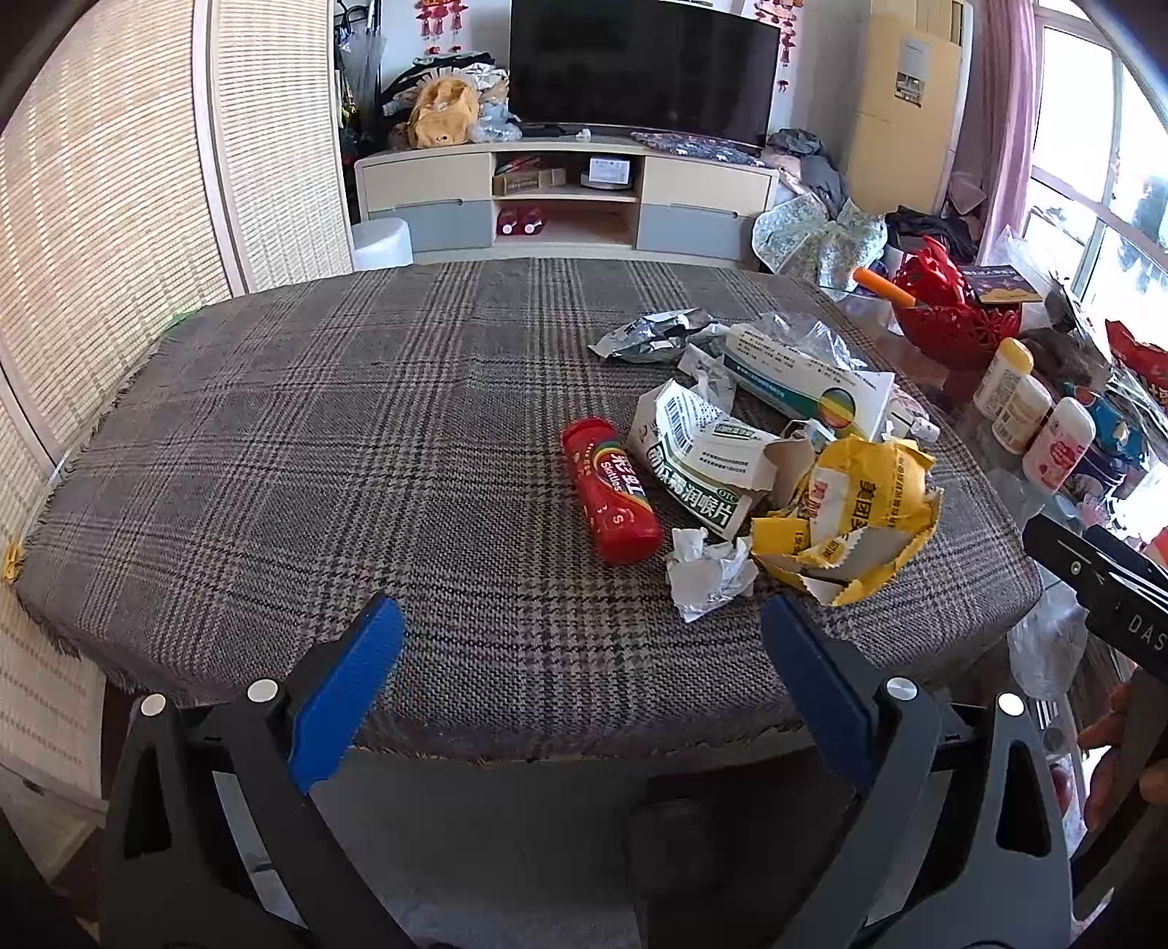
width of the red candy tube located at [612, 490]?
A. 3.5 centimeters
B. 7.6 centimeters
A. 3.5 centimeters

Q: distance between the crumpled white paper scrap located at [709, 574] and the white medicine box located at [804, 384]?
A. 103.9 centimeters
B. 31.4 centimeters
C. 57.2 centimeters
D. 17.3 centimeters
D. 17.3 centimeters

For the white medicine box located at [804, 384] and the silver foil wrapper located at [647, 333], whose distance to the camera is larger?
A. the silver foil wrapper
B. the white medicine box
A. the silver foil wrapper

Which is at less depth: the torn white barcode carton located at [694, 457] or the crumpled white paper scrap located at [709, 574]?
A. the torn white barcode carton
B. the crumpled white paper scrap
B. the crumpled white paper scrap

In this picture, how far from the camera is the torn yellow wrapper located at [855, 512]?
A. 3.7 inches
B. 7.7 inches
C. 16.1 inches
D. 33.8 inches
B. 7.7 inches

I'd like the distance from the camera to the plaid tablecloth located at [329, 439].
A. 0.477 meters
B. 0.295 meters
B. 0.295 meters

